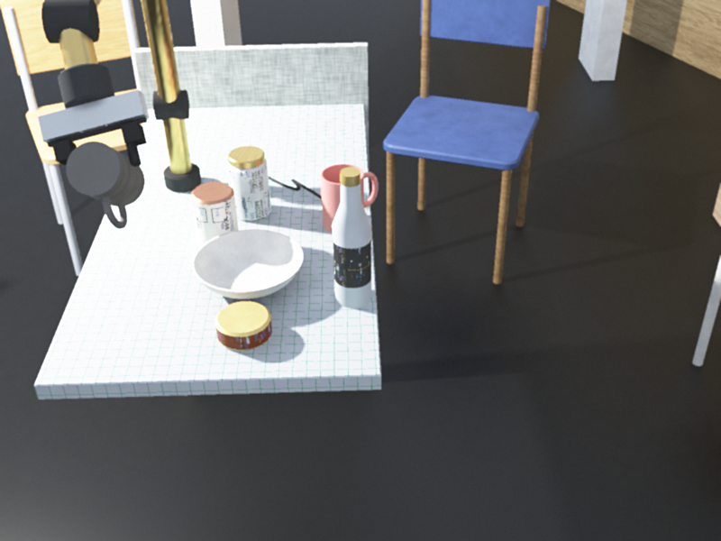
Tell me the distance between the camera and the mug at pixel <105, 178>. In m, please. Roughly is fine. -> 1.1
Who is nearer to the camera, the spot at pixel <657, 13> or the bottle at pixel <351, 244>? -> bottle at pixel <351, 244>
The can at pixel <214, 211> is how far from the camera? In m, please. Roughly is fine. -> 1.5
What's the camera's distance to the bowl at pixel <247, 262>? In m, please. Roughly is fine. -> 1.5
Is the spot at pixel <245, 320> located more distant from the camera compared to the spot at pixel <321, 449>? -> Nope
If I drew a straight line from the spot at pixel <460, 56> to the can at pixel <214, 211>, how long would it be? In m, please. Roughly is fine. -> 3.4
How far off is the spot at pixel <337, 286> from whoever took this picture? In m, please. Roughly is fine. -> 1.4
